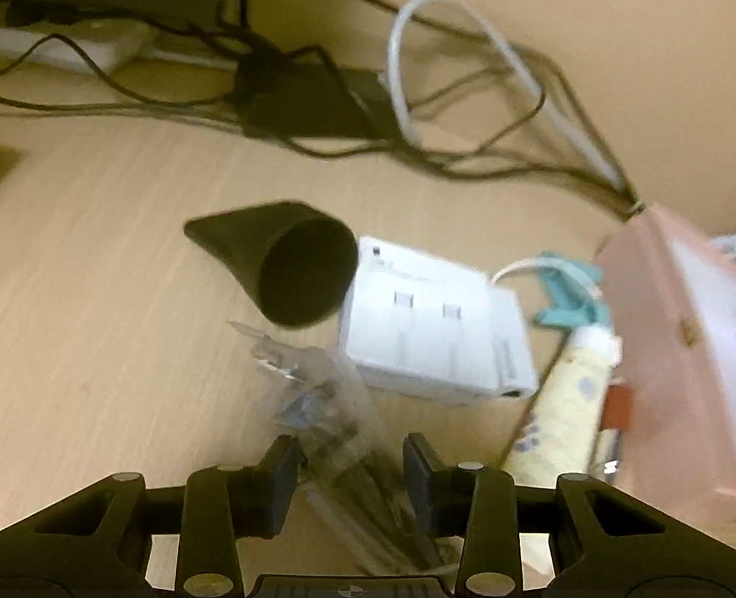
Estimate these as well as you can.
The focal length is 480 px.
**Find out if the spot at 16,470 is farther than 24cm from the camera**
No.

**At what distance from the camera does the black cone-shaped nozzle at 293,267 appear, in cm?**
20.2

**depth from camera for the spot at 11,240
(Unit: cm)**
18.7

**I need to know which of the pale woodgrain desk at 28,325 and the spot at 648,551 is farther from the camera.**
pale woodgrain desk at 28,325

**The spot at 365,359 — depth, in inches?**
7.6

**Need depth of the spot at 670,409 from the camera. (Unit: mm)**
223

